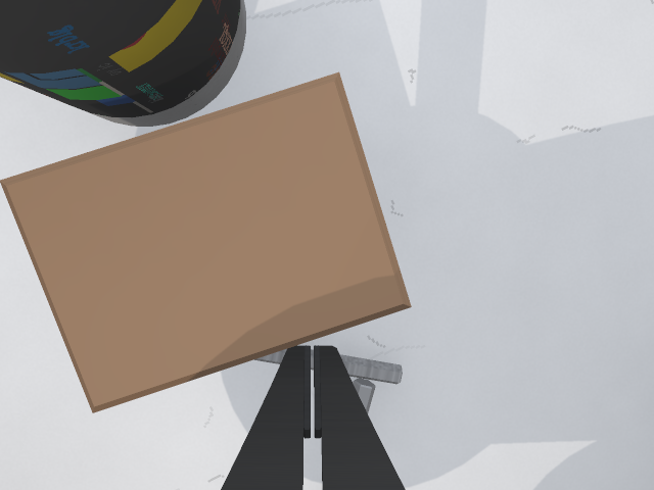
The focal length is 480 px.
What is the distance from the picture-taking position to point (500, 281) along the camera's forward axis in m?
0.135

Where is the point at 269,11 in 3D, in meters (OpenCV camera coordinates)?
(-0.015, -0.060, 0.123)

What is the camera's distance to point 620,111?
0.133 meters

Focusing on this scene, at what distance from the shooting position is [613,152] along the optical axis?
0.439 feet

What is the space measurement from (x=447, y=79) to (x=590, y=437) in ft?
0.365

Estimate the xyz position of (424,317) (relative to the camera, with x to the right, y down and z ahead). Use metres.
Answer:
(0.027, 0.020, 0.135)

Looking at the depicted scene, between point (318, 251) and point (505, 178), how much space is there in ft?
0.257

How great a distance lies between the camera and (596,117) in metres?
0.132

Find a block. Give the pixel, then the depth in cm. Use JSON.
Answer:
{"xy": [209, 242], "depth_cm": 7.4}

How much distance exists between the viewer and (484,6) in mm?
127

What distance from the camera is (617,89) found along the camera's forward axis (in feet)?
0.433

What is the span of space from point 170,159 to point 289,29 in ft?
0.226

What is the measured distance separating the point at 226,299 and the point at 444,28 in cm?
9.6

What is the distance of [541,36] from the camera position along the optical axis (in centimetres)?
12.9

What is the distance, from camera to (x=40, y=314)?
127mm
